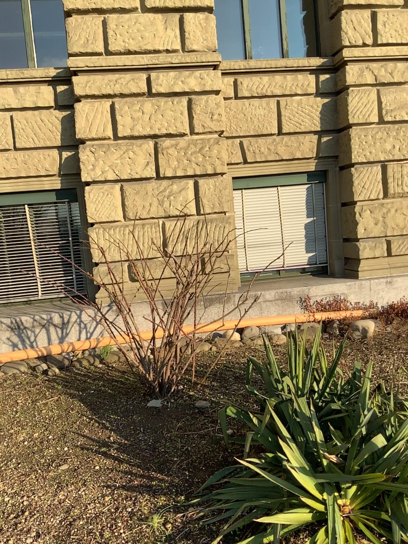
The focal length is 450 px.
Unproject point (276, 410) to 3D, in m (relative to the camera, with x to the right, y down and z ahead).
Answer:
(0.41, 0.80, 2.50)

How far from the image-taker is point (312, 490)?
6.68 feet

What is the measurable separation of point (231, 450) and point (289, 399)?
0.69 m

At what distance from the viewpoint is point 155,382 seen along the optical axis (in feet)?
12.8

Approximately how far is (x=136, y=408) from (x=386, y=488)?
2.19 meters

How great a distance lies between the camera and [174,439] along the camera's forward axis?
304cm

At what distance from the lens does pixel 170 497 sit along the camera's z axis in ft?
7.95

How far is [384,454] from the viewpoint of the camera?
1898mm

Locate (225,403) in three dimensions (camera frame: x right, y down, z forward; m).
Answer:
(0.17, 1.08, 3.52)

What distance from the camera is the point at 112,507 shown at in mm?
2375

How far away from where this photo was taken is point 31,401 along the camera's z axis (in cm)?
392

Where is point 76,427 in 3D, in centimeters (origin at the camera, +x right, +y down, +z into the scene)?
(-94, 119, 334)

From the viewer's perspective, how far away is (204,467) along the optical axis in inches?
106

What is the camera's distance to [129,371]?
450 cm
